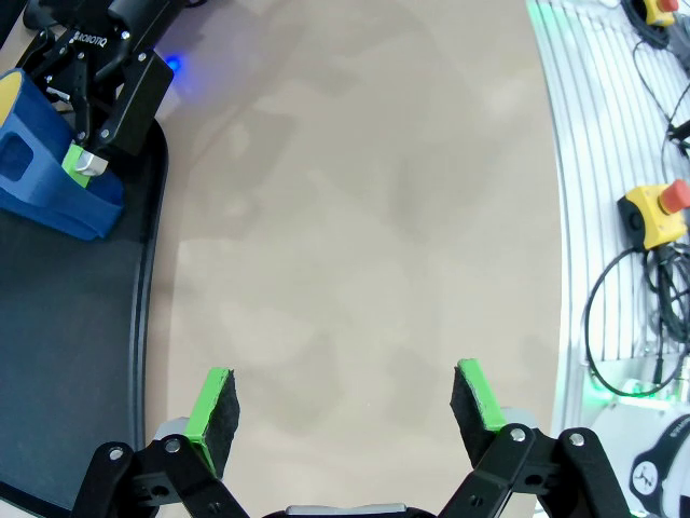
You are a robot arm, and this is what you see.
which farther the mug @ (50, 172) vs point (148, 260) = point (148, 260)
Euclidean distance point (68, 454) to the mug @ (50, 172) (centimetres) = 22.0
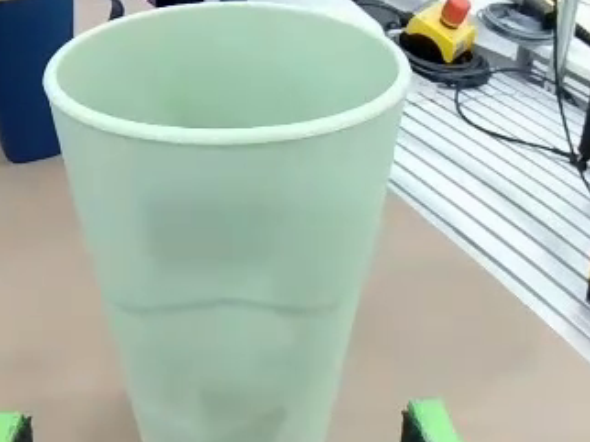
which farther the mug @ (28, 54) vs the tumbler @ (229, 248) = mug
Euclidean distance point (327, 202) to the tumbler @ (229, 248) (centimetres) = 2.2
